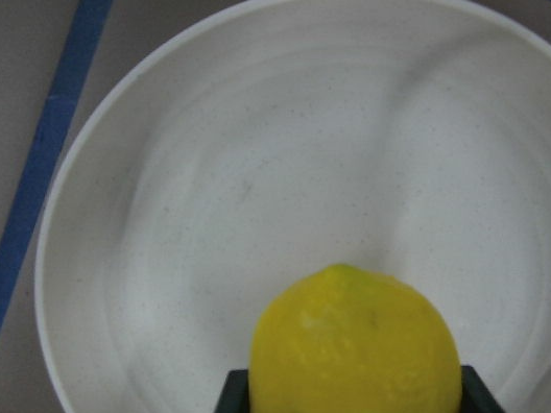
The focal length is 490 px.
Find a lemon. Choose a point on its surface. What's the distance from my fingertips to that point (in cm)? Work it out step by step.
Where the fingertips would meet: pixel (348, 391), depth: about 16.0 cm
Lemon: pixel (356, 372), depth: about 11.5 cm
Ahead = object depth - fingertip depth = 11.5 - 16.0 = -4.5 cm
Right of the fingertips: about -0.2 cm
Down from the fingertips: about -2.1 cm
Total distance = sqrt(ahead^2 + right^2 + down^2) = sqrt((-4.5)^2 + (-0.2)^2 + (-2.1)^2) = 5.0 cm
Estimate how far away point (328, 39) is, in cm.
14.7
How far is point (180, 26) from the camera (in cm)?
16.0
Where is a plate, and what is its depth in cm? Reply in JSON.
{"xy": [388, 128], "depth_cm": 16.4}
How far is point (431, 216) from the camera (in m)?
0.171
